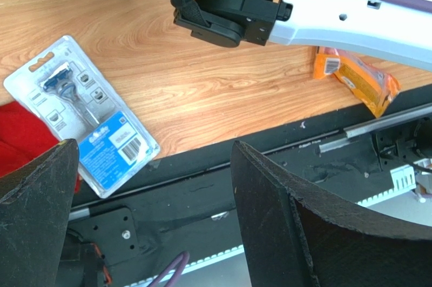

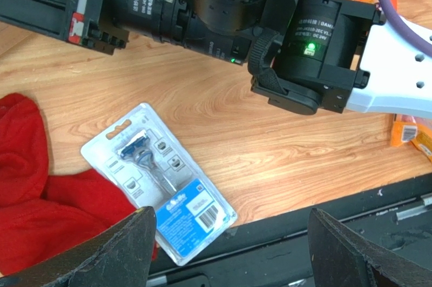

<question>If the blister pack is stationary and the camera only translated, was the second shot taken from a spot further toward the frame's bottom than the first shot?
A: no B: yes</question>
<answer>A</answer>
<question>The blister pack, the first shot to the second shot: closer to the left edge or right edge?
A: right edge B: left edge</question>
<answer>A</answer>
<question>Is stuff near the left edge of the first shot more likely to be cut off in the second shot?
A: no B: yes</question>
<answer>A</answer>
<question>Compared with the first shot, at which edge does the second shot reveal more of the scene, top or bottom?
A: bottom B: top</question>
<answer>B</answer>
